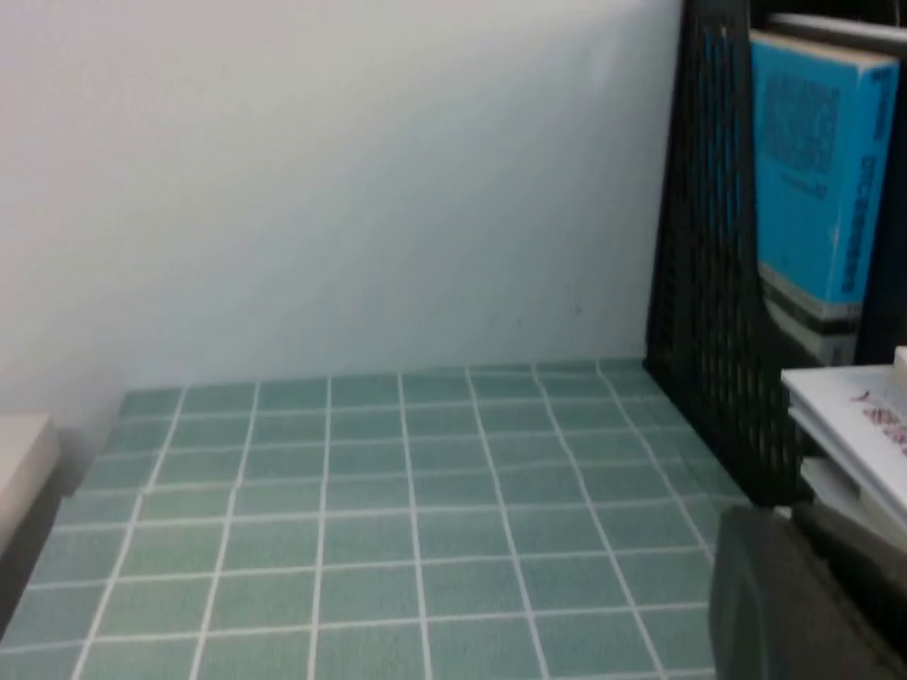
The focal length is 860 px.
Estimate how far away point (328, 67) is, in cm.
54.8
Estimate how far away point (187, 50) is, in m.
0.534
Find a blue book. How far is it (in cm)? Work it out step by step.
Location: (808, 184)
Endpoints: (785, 331), (827, 46)
Apparent size = √((827 − 785)² + (331 − 46)²) = 288 px
Real size ≈ 13.7 cm
Depth = focal length × real size / apparent size = 860 × 13.7 / 288 = 40.9 cm
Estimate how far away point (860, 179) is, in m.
0.376
